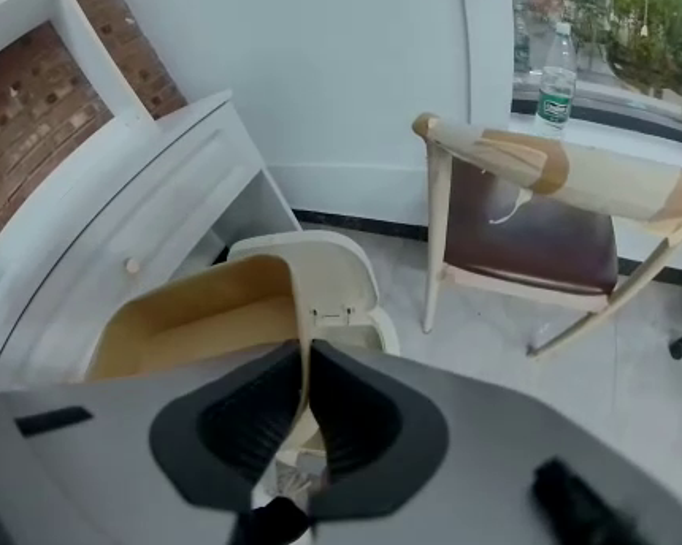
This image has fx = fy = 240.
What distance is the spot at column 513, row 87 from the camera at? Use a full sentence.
The distance between the lens and the spot at column 513, row 87 is 37.2cm.

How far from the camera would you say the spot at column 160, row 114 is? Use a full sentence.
The depth at the spot at column 160, row 114 is 65.7cm.

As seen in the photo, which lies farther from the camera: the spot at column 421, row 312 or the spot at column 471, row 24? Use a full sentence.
Of the pair the spot at column 421, row 312 and the spot at column 471, row 24, the one farther out is the spot at column 421, row 312.

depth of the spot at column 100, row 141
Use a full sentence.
The picture puts the spot at column 100, row 141 at a depth of 45.2cm.

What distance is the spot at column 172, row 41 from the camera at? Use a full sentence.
Along the camera's viewing axis, the spot at column 172, row 41 is 47.8cm out.

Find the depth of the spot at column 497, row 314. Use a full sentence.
The camera sees the spot at column 497, row 314 at a depth of 69.6cm.

